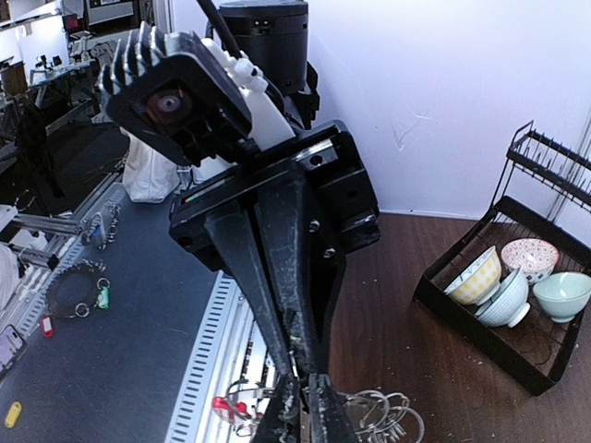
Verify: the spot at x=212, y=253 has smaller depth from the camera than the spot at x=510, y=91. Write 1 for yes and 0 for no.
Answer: 1
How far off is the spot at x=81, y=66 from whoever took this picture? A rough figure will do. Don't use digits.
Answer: Two hundred seventy-eight centimetres
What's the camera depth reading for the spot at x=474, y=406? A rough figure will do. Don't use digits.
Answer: Thirty-five centimetres
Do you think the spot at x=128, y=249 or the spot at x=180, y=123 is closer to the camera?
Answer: The spot at x=180, y=123
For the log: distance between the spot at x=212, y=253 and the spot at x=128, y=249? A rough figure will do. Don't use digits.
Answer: Fifty-one centimetres
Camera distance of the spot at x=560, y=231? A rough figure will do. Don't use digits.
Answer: Fifty-five centimetres
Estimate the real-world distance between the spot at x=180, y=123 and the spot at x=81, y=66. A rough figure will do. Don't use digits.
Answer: Four hundred nine centimetres
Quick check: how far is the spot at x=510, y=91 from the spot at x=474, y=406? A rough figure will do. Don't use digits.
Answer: Sixty-two centimetres
